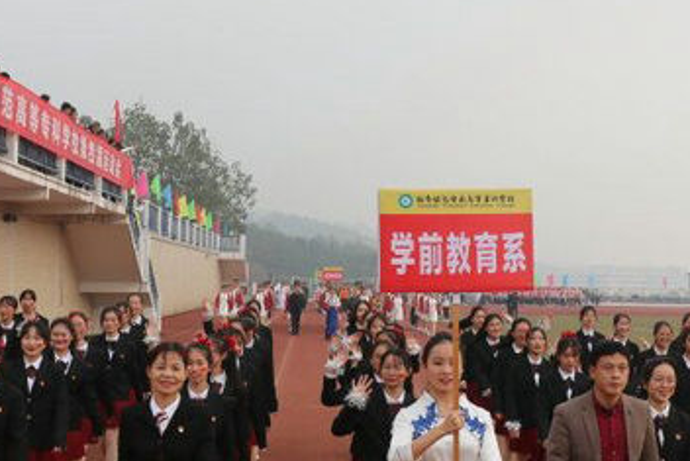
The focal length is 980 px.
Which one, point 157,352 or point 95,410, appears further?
point 95,410

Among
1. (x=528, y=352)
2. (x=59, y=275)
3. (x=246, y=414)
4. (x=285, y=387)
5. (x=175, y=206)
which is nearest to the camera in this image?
(x=246, y=414)

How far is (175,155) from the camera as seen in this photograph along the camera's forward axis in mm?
76281

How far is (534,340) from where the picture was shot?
9120mm

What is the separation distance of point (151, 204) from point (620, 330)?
2446 cm

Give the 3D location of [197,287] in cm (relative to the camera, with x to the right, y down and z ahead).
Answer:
(-678, 263, 4537)

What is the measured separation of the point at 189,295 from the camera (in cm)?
4299

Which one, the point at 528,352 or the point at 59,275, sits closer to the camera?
the point at 528,352

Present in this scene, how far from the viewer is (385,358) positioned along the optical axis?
6108mm

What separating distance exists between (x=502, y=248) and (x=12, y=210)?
54.3ft

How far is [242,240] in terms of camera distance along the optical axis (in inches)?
2428

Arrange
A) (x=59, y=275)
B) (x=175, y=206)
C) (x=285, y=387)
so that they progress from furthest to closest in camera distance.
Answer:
(x=175, y=206), (x=59, y=275), (x=285, y=387)

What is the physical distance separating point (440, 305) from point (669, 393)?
34.5 m

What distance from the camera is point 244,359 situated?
873 cm

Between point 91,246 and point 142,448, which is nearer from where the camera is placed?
point 142,448

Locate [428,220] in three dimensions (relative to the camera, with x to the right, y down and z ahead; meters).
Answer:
(0.52, -0.06, 6.09)

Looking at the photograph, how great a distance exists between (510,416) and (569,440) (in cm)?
410

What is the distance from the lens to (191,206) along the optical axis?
45571mm

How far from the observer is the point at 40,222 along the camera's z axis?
76.2ft

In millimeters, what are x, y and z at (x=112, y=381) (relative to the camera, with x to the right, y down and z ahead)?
(-2208, 1442, 9431)

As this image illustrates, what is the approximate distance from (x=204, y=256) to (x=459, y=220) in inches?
1693

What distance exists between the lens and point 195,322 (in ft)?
121

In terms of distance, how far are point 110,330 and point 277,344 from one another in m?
21.5
